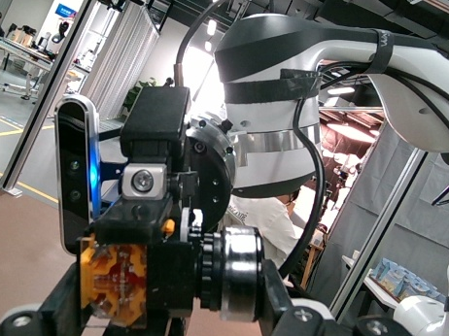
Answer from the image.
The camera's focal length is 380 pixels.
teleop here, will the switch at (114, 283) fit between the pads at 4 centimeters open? Yes
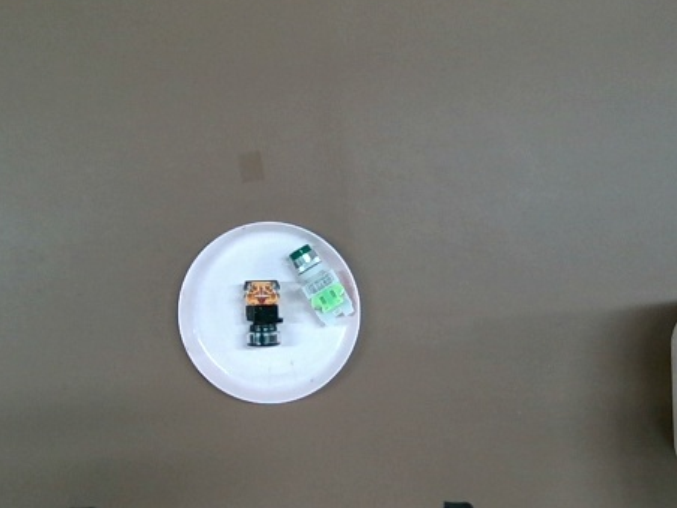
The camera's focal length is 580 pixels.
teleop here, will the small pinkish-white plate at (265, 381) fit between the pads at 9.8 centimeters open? No
